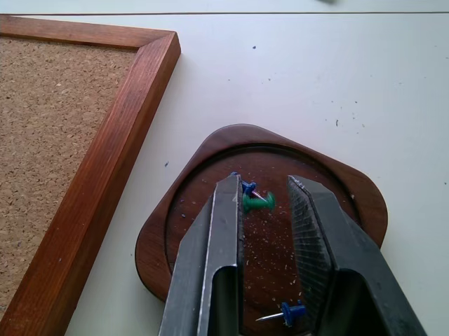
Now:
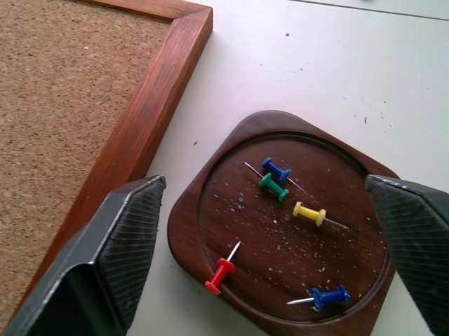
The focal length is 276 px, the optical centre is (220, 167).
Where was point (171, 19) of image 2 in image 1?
[137, 47]
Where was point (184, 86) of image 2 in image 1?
[154, 110]
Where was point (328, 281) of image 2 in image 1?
[300, 293]
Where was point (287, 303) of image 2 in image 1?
[257, 320]
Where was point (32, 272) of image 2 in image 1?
[5, 308]
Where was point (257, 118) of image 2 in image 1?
[222, 134]
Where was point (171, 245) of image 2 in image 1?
[139, 270]
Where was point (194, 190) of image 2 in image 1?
[161, 212]
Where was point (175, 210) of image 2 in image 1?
[141, 234]
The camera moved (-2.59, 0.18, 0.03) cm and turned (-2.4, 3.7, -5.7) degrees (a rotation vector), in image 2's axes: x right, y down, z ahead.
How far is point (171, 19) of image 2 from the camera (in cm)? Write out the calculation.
In image 1: (137, 47)
Lens distortion: small
Without the rotation = (137, 47) rotated by (2.4, -3.7, 5.7) degrees = (129, 21)
Shift in x = 129 - 171 = -42 px
Pixels from centre = 129 - 220 = -91 px
Depth = (focal length × move right - pixels from centre × move ahead) / shift = (276 × (-2.59) - (-91) × 0.03) / (-42) = (-714.84 - (-2.73)) / (-42) = -712.11 / (-42) = 17.0 cm
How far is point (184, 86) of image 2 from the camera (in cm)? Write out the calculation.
In image 1: (154, 110)
Lens distortion: small
Without the rotation = (154, 110) rotated by (2.4, -3.7, 5.7) degrees = (141, 89)
Shift in x = 141 - 184 = -43 px
Pixels from centre = 141 - 220 = -79 px
Depth = (focal length × move right - pixels from centre × move ahead) / shift = (276 × (-2.59) - (-79) × 0.03) / (-43) = (-714.84 - (-2.37)) / (-43) = -712.47 / (-43) = 16.6 cm
